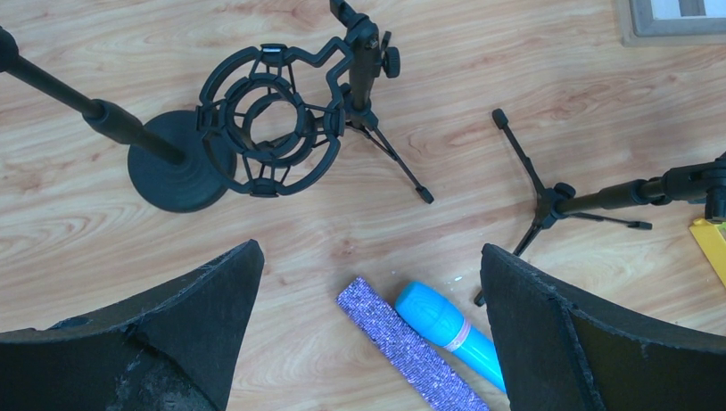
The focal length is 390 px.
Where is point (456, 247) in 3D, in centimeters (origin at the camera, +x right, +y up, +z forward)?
(10.1, -4.6, 41.7)

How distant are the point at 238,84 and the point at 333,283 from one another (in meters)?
0.24

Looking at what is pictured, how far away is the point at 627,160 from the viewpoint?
0.43 meters

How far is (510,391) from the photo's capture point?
11.6cm

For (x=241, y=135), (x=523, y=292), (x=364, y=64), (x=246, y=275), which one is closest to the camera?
(x=523, y=292)

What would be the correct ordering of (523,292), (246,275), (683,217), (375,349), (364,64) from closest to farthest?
(523,292) < (246,275) < (364,64) < (375,349) < (683,217)

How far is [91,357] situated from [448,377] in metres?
0.36

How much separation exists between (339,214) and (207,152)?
0.610 ft

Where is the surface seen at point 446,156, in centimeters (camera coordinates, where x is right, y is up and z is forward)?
(9.3, 5.5, 42.9)

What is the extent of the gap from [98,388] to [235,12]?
46.7cm

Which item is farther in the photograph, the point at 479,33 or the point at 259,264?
the point at 479,33

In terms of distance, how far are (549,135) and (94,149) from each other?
19.85 inches

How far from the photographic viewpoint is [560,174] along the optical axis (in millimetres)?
430

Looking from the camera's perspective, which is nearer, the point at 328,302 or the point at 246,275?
the point at 246,275

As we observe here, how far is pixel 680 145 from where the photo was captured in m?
0.44

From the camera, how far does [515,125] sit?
0.44 metres

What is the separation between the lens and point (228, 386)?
119 millimetres

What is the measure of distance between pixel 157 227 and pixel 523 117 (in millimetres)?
420

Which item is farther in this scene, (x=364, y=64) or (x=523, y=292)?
(x=364, y=64)

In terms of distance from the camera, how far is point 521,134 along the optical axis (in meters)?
0.43

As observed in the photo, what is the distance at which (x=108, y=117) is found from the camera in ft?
0.89

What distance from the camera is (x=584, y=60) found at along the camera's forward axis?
1.469ft

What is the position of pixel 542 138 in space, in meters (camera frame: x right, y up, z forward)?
(0.205, 0.076, 0.434)
